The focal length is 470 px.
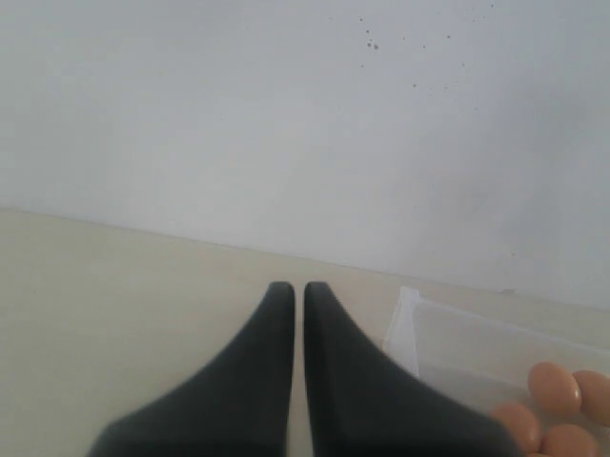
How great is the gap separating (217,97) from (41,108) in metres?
0.232

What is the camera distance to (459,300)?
622 mm

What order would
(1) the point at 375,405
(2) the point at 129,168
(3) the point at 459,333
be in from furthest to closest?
(2) the point at 129,168
(3) the point at 459,333
(1) the point at 375,405

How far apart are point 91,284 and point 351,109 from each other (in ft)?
1.172

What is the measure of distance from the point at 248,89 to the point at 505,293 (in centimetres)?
43.3

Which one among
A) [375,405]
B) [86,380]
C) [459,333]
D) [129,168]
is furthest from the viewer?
[129,168]

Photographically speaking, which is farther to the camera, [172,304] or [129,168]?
[129,168]

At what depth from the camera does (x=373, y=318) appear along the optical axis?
546mm

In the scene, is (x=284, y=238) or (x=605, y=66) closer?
(x=605, y=66)

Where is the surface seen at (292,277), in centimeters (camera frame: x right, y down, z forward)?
(-1.4, 9.1, 60.9)

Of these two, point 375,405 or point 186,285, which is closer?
point 375,405

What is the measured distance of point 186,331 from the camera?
1.564 feet

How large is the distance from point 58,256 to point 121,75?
0.232 m

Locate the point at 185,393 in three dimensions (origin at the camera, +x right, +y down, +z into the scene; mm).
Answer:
(-17, 27, 69)

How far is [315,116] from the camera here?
22.00 inches

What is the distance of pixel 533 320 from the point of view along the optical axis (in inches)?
23.75

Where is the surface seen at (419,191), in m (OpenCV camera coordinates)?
(0.144, -0.019, 0.580)

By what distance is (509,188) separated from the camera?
565 mm

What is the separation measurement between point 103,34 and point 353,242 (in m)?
0.395

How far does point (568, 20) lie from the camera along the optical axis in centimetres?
48.7

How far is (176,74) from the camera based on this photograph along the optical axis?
1.840 ft

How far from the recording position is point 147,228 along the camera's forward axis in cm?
65.0

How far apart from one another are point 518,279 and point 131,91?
54.3 centimetres
